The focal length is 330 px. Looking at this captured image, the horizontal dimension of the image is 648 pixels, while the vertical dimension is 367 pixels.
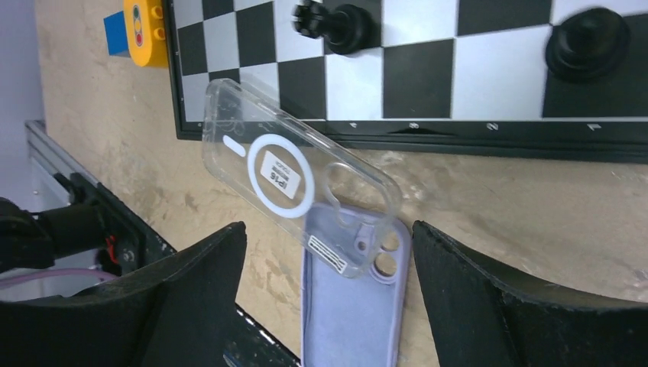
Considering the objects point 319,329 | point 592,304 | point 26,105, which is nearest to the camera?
point 592,304

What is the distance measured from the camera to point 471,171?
0.565ft

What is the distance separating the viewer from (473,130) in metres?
0.149

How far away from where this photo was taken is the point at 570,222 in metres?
0.151

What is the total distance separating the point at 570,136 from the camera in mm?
129

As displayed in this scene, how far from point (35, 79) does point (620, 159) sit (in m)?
0.767

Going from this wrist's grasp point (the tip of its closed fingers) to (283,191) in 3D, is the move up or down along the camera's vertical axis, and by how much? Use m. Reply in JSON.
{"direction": "up", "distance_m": 0.024}

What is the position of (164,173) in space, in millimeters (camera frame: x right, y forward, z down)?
(-176, 351, -15)

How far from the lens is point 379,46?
166 mm

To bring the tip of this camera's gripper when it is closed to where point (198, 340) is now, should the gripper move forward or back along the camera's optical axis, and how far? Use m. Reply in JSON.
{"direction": "back", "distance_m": 0.053}

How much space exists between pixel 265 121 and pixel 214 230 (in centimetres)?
15.9

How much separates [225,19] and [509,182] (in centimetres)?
20.5

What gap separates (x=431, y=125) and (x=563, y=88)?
5.3 cm

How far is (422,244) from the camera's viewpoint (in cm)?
13.1

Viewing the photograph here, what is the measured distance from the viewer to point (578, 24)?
0.103 meters

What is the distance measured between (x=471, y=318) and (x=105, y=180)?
1.626ft

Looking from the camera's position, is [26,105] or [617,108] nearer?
[617,108]

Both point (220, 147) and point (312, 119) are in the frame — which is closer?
point (312, 119)

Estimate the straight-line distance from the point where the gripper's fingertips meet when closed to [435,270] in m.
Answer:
0.051

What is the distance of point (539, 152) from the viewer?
0.443 feet

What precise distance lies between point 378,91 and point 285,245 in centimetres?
14.6

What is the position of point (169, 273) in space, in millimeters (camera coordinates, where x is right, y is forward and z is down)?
(-42, 87, 22)

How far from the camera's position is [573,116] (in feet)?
0.417

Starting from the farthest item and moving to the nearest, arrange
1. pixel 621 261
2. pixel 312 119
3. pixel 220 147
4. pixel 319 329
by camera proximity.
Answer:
pixel 319 329
pixel 220 147
pixel 312 119
pixel 621 261

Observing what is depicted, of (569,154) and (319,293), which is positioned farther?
(319,293)

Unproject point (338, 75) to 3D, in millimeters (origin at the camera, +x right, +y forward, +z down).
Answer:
(4, 183, -62)

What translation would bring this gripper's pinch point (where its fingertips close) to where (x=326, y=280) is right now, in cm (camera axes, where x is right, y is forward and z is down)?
(-0.1, 9.2, 4.1)
